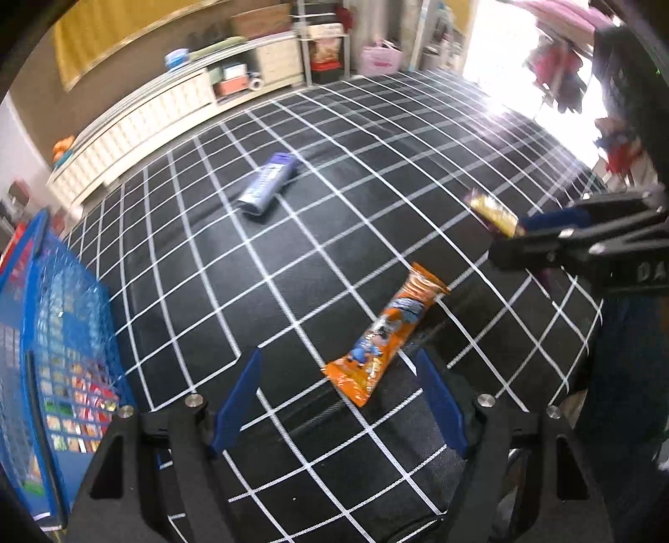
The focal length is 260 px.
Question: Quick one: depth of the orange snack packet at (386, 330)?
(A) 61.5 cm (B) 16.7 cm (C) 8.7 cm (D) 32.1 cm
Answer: B

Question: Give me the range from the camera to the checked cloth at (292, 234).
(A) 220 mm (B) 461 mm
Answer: A

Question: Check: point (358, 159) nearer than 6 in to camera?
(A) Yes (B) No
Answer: B

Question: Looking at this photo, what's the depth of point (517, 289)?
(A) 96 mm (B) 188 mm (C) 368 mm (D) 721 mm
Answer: B

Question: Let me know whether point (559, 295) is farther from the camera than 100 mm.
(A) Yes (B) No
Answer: A

